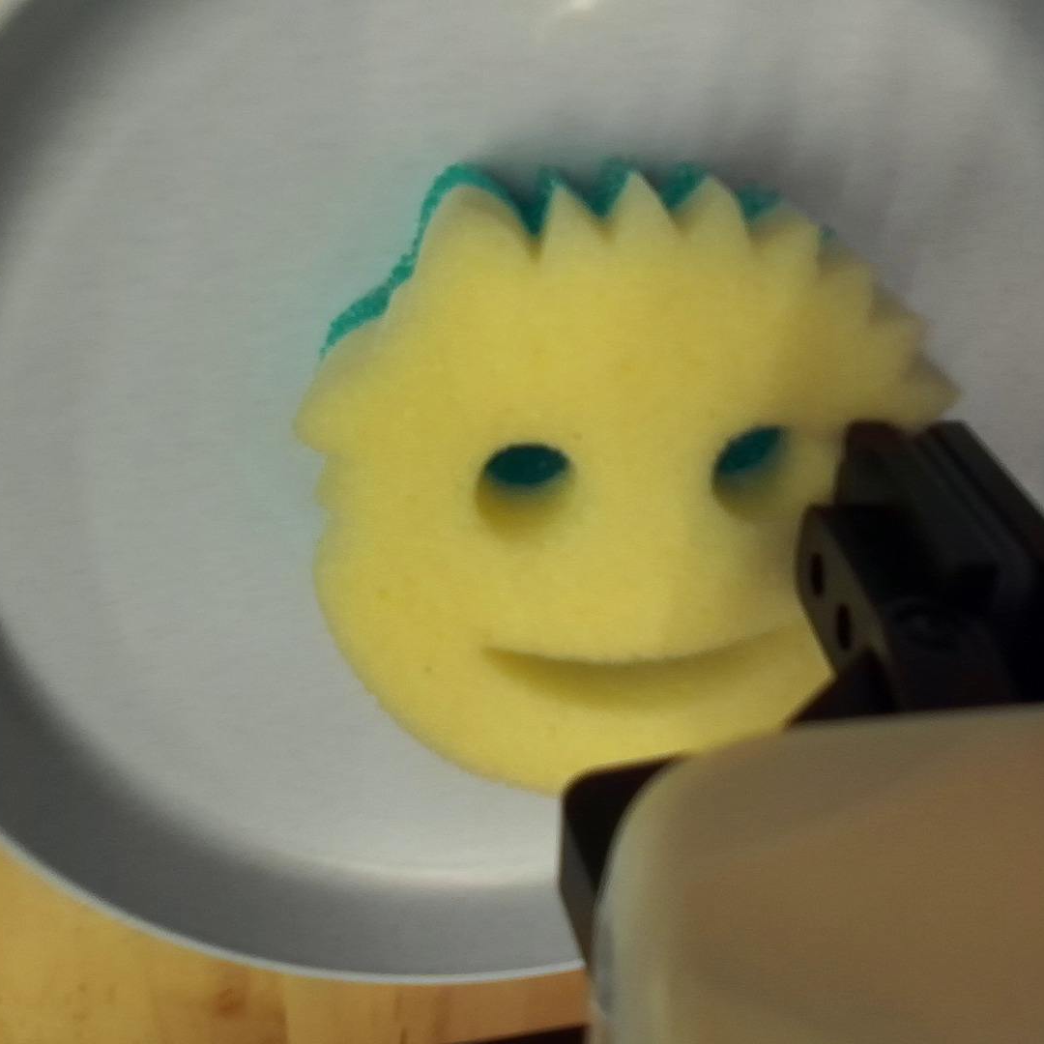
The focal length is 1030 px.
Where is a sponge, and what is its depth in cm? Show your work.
Position in the image: (594, 561)
Edge pixels: (461, 766), (724, 184)
Span in pixels = √((724 - 461)² + (766 - 184)²) = 639 px
Physical span ≈ 9.9 cm
Distance = focal length × physical span / span in pixels = 1030 × 9.9 / 639 = 16.0 cm
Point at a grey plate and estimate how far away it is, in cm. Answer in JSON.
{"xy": [93, 387], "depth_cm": 17.2}
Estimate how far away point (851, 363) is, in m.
0.15
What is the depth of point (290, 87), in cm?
15.1
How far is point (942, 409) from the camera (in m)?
0.15
